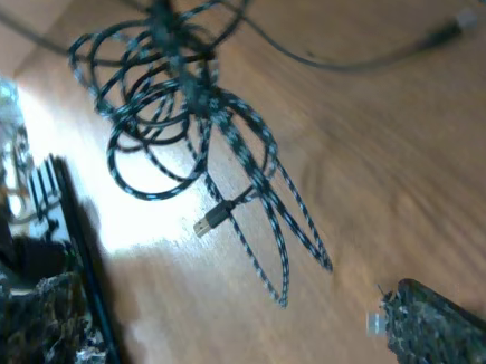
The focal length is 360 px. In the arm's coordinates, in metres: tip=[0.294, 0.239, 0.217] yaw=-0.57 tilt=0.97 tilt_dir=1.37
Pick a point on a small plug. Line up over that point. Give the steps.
Small plug: pixel (203, 228)
Spot straight below the gripper: (380, 321)
Offset right in the picture ~ -0.160 m
Offset up in the picture ~ 0.090 m
Picture right, in the arm's axes = (cos(yaw), sin(yaw)) = (cos(-0.57), sin(-0.57)) = (0.842, -0.540)
Picture up, in the arm's axes = (-sin(yaw), cos(yaw)) = (0.540, 0.842)
Move = offset right * picture right + offset up * picture up = -0.160 * (0.842, -0.540) + 0.090 * (0.540, 0.842) = (-0.086, 0.162) m
Goal = tip + move = (0.294, 0.239) + (-0.086, 0.162) = (0.208, 0.401) m
Distance to move = sqrt((-0.086)**2 + 0.162**2) = 0.183 m
Lined up to begin with (within 0.02 m)? 0.183 >= 0.02, so no
